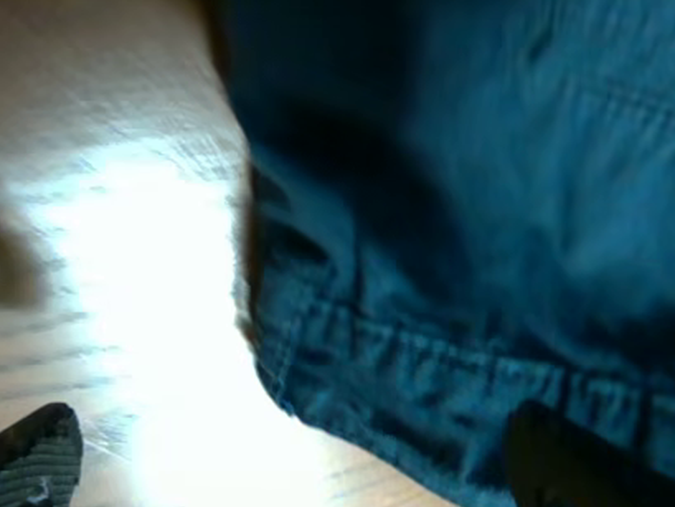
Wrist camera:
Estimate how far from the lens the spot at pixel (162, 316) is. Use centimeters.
Maybe 11.8 cm.
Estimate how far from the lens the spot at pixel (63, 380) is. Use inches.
It's about 4.5 in away.
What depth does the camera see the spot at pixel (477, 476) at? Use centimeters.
Around 15.3 cm.
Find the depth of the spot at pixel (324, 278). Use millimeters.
That's 124 mm.
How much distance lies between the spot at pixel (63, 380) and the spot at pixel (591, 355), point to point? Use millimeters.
My estimate is 137 mm.
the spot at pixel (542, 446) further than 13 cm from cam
no
